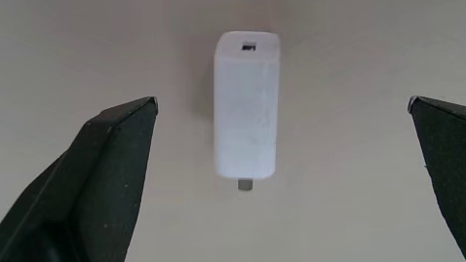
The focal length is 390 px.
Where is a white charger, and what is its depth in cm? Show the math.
Pixel: (248, 55)
Edges: (215, 109), (277, 111)
Apparent span = √((277 - 215)² + (111 - 109)²) = 62 px
Actual span ≈ 2.2 cm
Distance = focal length × actual span / apparent span = 390 × 2.2 / 62 = 13.8 cm
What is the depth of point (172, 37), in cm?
15.7
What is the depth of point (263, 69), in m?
0.128
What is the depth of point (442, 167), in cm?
8.7
